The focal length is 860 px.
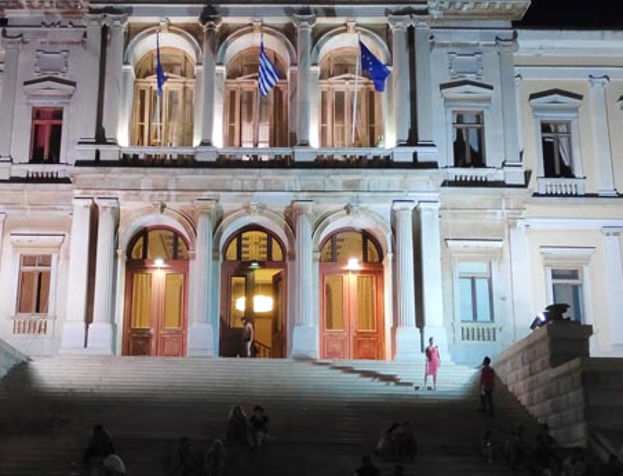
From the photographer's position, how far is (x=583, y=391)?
710 inches

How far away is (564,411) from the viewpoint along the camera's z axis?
1901 cm

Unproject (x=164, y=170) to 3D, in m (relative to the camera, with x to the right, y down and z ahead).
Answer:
(-4.74, -2.18, 27.76)

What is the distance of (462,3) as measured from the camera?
3181 cm

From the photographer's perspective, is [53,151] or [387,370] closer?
[387,370]

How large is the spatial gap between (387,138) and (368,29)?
4182mm

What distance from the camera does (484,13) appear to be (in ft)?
105

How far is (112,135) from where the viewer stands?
2867 cm

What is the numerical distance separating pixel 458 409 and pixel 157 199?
39.4 feet

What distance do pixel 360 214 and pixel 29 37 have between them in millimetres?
13438

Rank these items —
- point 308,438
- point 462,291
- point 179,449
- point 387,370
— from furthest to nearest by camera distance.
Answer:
1. point 462,291
2. point 387,370
3. point 308,438
4. point 179,449

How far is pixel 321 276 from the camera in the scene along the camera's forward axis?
94.0 ft

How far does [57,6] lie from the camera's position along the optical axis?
30.6 m

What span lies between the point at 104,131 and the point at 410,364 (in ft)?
41.4

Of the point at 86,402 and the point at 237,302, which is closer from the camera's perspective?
the point at 86,402

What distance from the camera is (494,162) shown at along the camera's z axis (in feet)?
99.1

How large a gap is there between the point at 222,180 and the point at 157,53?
4600 mm

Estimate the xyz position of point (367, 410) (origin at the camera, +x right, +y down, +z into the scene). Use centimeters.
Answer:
(134, 417, 2091)

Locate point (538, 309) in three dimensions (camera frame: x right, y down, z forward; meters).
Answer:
(7.45, 2.39, 29.22)

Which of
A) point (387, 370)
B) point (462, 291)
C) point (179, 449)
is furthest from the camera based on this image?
point (462, 291)

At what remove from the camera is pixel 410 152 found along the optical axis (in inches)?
1131

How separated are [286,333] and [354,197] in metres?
4.88

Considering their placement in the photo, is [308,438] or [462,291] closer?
[308,438]
